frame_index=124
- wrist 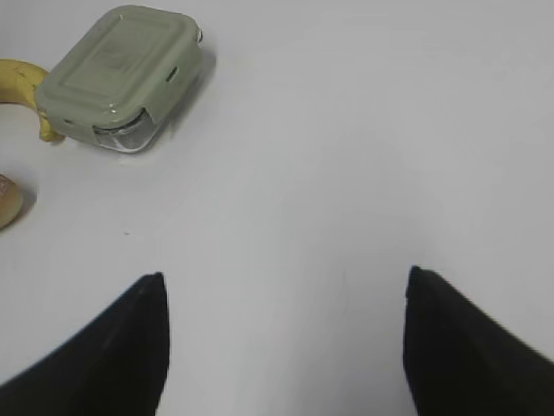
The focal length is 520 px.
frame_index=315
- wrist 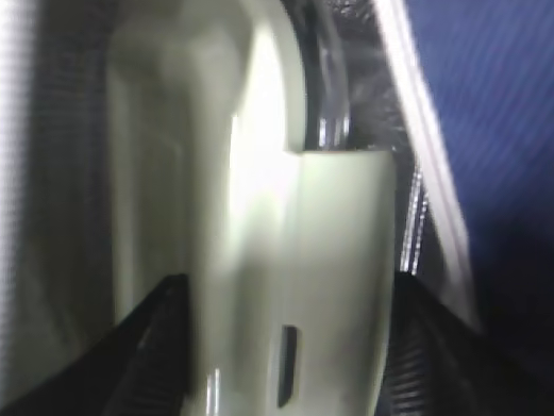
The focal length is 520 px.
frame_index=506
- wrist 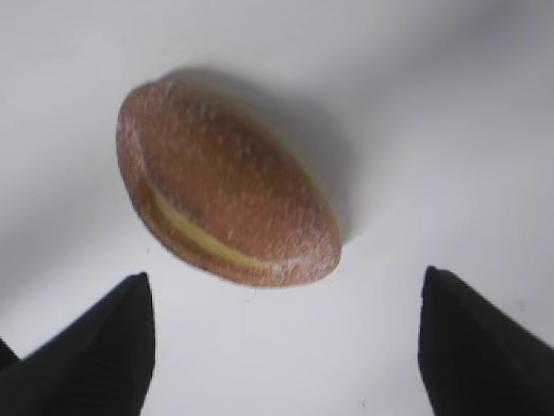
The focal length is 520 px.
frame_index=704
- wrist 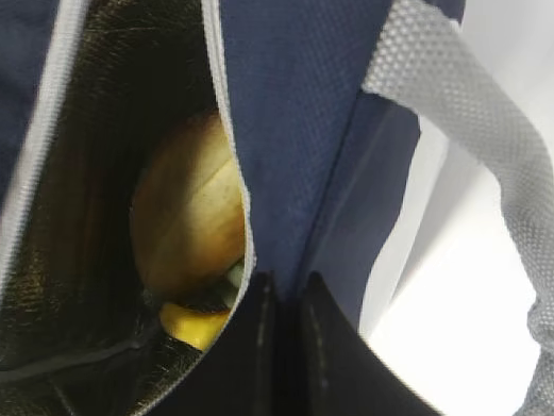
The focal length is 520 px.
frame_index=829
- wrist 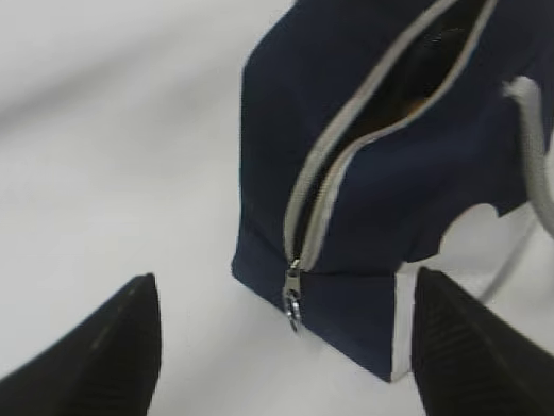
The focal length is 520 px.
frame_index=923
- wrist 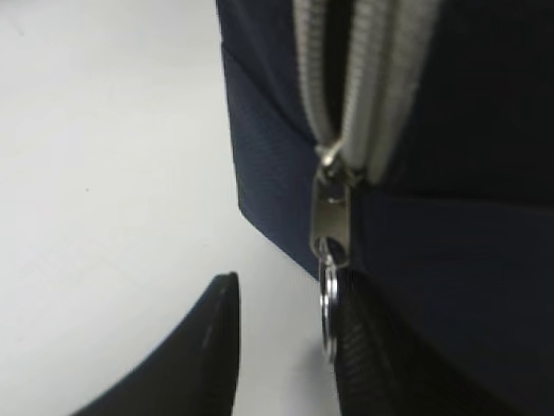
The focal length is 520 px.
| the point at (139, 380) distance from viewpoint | 3.1 in |
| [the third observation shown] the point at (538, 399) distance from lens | 2.8 in |
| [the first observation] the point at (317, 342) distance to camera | 13.5 in |
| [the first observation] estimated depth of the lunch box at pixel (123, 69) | 16.5 in |
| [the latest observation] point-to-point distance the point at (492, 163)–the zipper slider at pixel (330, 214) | 1.3 in |
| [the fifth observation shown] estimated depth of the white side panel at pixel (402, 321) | 12.3 in |
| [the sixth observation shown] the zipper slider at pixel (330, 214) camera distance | 4.0 in |
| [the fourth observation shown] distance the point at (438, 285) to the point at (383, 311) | 1.5 in |
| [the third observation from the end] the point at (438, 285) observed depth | 12.8 in |
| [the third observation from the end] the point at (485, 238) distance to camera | 12.5 in |
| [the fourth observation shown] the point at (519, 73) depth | 12.3 in |
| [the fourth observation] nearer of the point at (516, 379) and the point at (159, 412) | The point at (159, 412) |
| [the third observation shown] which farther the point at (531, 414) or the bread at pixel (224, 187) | The bread at pixel (224, 187) |
